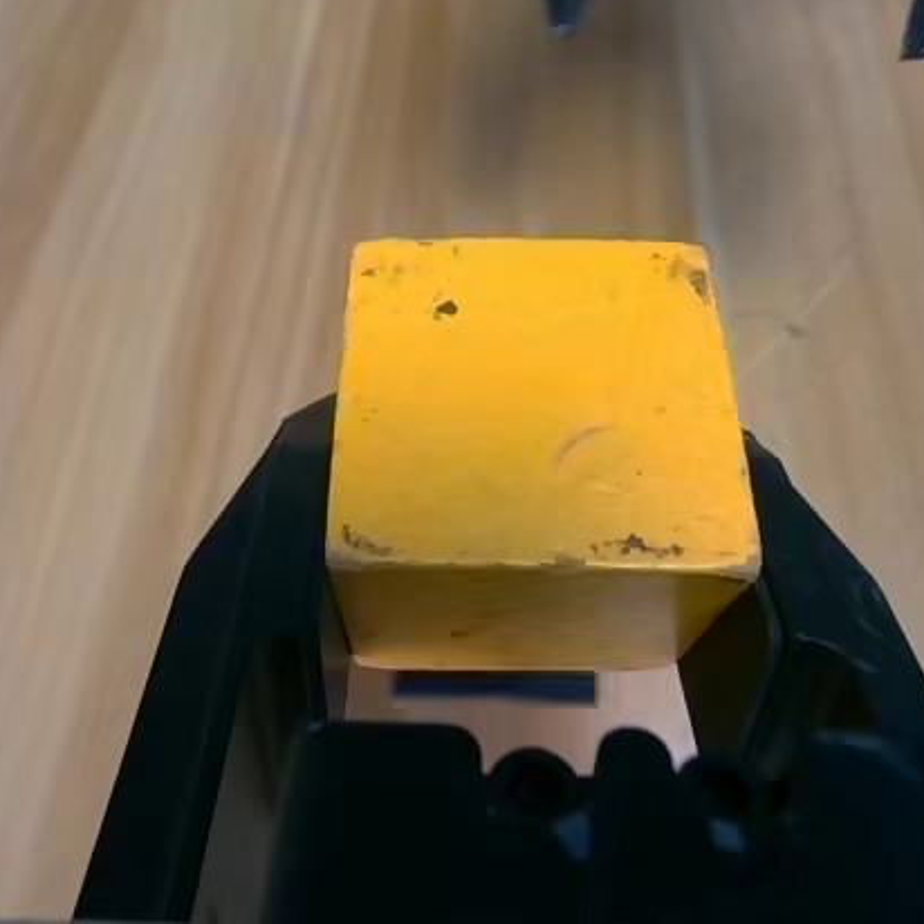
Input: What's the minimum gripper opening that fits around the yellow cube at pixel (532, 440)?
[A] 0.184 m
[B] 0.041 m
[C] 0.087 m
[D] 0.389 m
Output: [B]
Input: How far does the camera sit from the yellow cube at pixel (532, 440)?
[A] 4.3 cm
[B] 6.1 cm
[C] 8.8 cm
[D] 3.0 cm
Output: [C]
